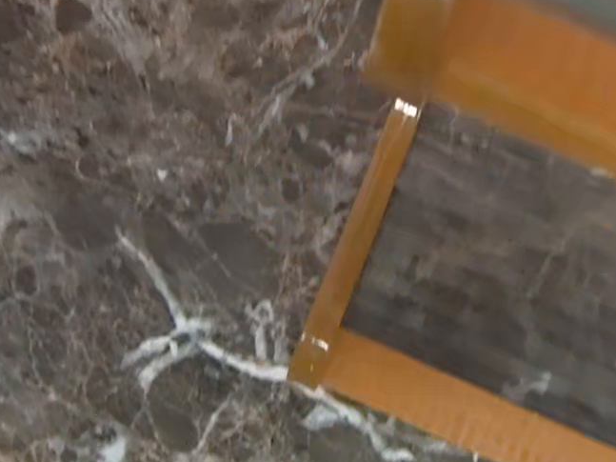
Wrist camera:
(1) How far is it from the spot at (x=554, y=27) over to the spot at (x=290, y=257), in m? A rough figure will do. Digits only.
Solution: 0.17
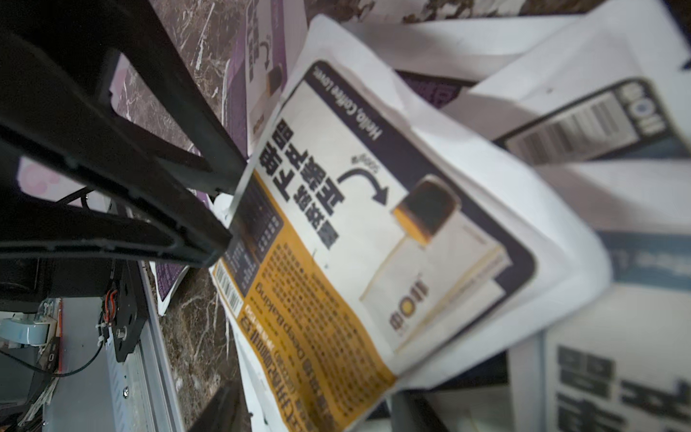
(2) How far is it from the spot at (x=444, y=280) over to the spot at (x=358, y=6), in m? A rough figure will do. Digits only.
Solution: 0.13
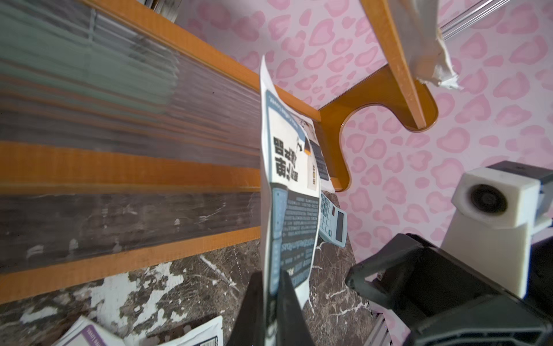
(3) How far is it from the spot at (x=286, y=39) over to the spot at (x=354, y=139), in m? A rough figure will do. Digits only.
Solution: 0.43
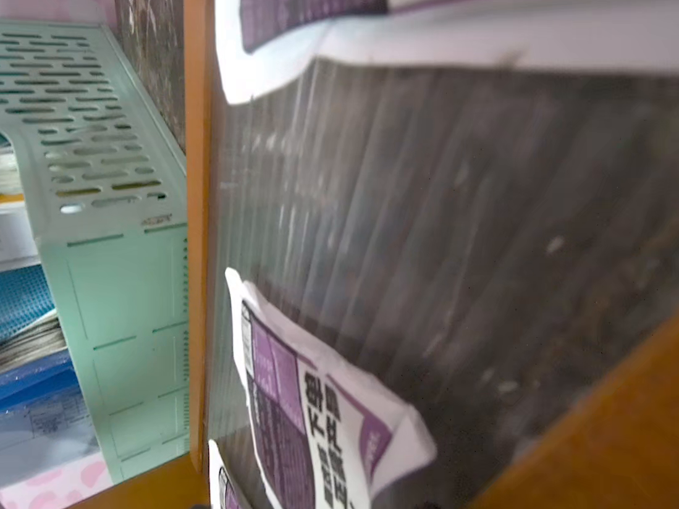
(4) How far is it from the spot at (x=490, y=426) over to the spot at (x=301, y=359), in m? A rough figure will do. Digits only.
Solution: 0.06
